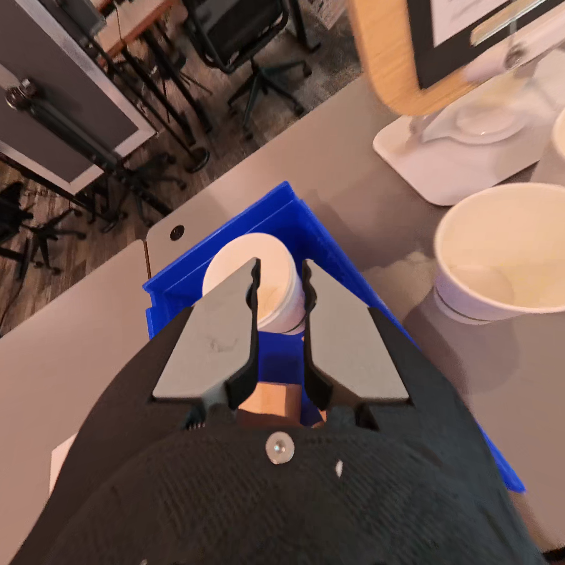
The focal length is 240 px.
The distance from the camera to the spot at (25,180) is 3176 mm.
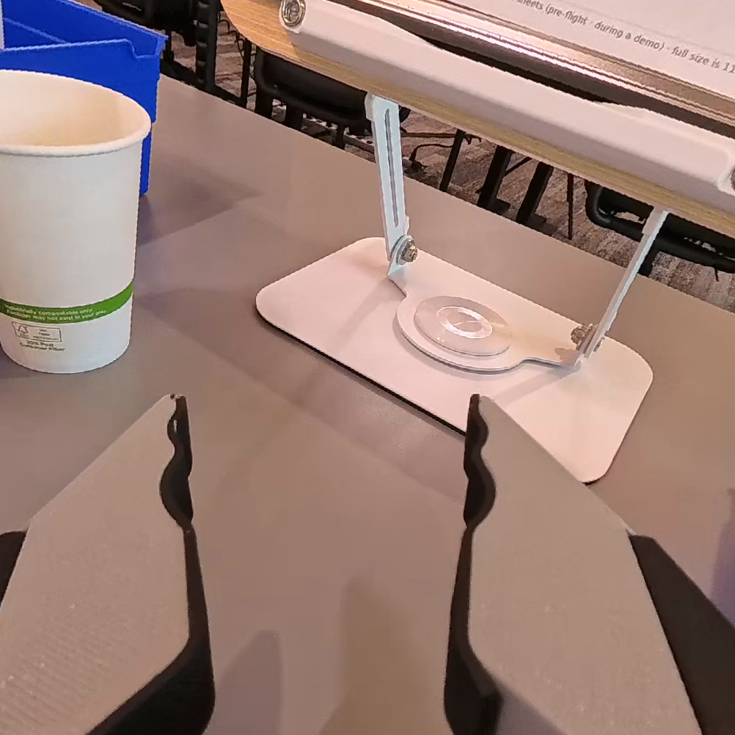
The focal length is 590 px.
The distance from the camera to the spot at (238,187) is 511 mm.
